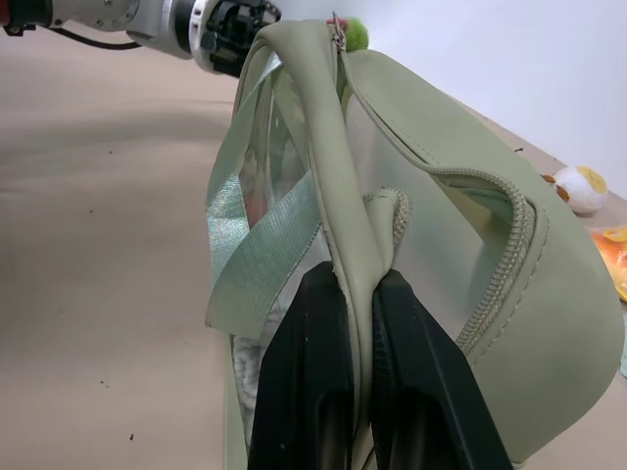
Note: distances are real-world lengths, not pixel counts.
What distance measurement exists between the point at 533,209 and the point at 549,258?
1.1cm

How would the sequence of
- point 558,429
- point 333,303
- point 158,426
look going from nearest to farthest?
point 333,303 → point 558,429 → point 158,426

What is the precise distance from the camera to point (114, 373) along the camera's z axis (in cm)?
19.9

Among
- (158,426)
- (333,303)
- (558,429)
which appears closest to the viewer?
(333,303)

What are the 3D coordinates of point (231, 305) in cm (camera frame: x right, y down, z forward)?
(-2.7, 2.5, 13.7)

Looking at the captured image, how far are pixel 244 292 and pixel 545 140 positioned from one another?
689 millimetres

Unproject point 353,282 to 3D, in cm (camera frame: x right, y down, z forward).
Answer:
(0.8, 0.9, 7.3)

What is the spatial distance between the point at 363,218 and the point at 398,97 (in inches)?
2.80

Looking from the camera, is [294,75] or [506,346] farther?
[294,75]

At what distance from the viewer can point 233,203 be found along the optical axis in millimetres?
213

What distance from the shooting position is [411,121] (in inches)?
4.88

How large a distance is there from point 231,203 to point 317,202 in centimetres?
13.1

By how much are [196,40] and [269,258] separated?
0.905 feet

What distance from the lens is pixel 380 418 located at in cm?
6.4

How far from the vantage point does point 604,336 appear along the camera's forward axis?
0.294ft

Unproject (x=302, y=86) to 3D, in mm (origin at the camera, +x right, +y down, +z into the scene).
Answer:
(-2, -46, 121)

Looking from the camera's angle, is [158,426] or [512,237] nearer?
[512,237]

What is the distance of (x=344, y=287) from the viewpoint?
0.241ft

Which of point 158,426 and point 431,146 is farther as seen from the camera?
point 158,426

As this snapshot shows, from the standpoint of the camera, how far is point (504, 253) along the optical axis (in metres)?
0.08

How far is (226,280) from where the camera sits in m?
0.13

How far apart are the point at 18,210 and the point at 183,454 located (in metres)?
0.21

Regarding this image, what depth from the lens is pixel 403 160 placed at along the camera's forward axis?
120mm
